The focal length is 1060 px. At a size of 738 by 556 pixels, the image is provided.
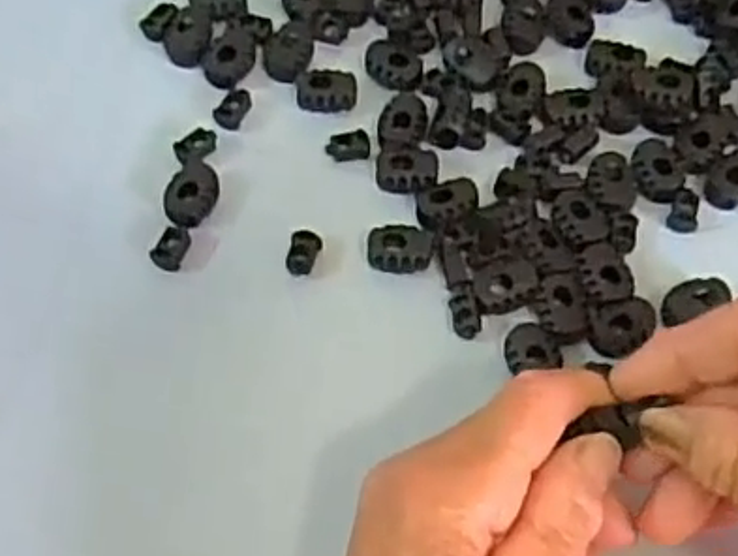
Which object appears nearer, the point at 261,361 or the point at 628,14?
the point at 261,361

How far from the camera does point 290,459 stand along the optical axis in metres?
0.33

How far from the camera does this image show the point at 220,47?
0.39m

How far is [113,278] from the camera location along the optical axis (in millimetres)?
351

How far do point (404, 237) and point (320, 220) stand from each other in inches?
1.24

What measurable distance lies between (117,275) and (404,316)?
0.10 meters

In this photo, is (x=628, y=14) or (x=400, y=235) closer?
(x=400, y=235)

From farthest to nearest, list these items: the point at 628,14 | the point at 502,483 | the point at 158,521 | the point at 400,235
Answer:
the point at 628,14 > the point at 400,235 > the point at 158,521 > the point at 502,483

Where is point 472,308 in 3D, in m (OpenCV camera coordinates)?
(0.033, 0.010, 0.339)

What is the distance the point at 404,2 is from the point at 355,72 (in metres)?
0.04

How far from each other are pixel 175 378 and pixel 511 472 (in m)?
0.13

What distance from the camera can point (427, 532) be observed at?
249mm

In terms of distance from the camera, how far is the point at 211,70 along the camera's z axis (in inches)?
15.37

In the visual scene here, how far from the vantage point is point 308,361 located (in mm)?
343

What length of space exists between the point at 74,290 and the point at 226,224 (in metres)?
0.05

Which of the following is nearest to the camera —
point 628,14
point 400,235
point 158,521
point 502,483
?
point 502,483

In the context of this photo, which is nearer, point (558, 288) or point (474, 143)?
point (558, 288)

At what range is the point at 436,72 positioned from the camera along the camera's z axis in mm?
389

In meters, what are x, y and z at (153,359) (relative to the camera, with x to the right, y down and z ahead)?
(-0.069, 0.026, 0.340)

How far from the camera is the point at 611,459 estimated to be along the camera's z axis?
27.9 cm

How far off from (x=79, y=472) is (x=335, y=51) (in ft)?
0.58

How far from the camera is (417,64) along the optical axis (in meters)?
0.39

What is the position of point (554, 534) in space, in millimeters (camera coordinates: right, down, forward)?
(46, 63, 258)
